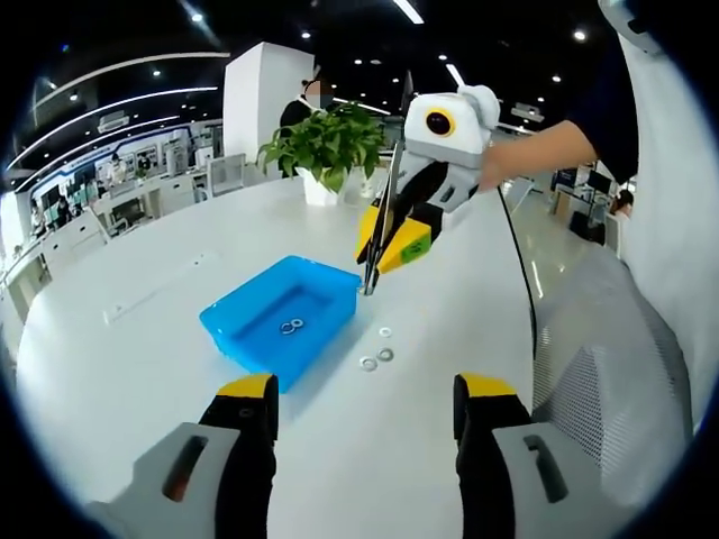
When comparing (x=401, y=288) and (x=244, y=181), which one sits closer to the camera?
(x=401, y=288)

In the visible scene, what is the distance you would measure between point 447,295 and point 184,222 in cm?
80.8

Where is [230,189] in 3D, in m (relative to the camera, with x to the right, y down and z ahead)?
(-1.433, -0.884, 2.167)

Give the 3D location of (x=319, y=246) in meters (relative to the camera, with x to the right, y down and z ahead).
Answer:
(-0.091, -0.051, 0.481)

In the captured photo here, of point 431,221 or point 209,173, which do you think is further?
point 209,173

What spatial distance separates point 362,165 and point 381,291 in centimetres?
42.5

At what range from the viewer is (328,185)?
0.64 m

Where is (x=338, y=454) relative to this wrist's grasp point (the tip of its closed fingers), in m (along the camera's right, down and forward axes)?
(-0.024, 0.093, 0.038)

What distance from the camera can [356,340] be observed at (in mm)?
270

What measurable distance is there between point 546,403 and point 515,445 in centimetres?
23.9

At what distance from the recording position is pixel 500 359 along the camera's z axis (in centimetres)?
24.1

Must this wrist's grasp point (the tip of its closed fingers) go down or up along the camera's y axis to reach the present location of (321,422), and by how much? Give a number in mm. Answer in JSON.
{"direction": "down", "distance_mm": 77}

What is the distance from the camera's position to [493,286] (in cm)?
37.9

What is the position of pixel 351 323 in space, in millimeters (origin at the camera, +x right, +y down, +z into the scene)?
(-16, 67, 295)

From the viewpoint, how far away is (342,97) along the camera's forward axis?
14.674 ft

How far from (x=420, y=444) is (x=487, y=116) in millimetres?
293

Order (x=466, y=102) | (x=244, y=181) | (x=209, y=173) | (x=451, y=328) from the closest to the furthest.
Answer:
(x=466, y=102) < (x=451, y=328) < (x=209, y=173) < (x=244, y=181)

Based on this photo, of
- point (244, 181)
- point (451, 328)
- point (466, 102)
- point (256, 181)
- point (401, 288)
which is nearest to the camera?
point (466, 102)

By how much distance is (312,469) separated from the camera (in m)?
0.14

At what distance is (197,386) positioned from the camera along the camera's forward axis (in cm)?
18.5

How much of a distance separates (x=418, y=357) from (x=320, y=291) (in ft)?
0.53

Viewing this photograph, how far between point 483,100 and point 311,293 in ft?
1.06

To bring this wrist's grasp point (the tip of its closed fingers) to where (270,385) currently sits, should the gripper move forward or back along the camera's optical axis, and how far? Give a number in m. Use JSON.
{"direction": "back", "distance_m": 0.023}

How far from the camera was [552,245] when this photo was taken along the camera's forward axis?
9.160ft

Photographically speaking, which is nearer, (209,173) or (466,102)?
(466,102)

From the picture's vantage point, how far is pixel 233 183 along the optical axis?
2.19 m

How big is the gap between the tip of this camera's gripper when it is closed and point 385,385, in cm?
11.9
